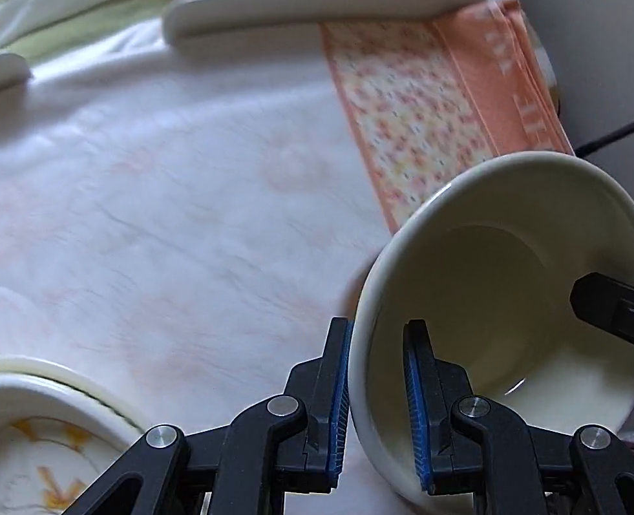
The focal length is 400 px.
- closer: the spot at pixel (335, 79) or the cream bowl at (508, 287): The cream bowl at (508, 287).
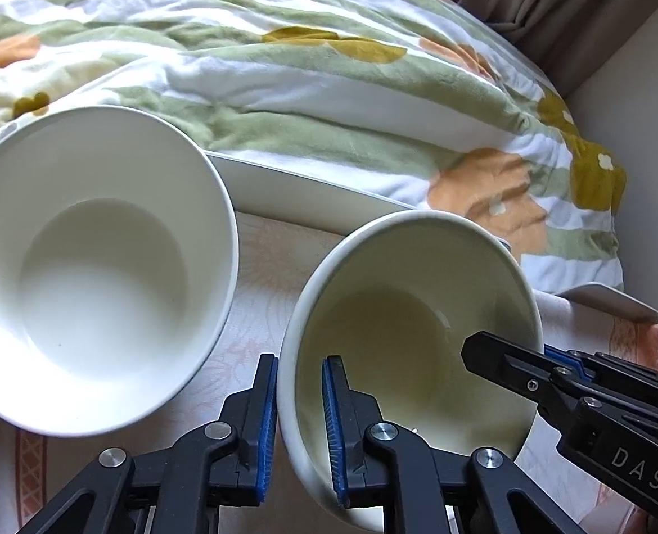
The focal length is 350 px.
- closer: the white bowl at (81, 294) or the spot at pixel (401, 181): The white bowl at (81, 294).
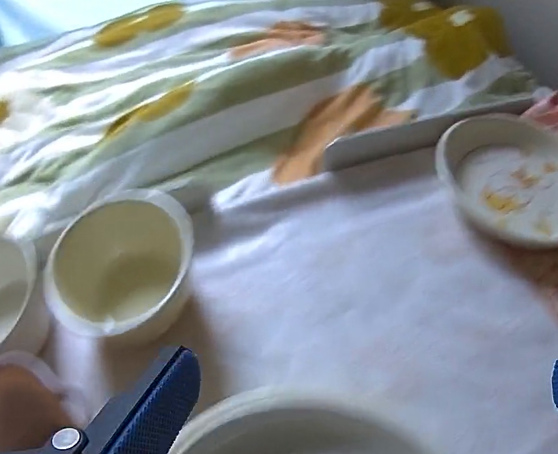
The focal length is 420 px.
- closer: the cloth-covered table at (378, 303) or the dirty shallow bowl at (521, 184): The cloth-covered table.
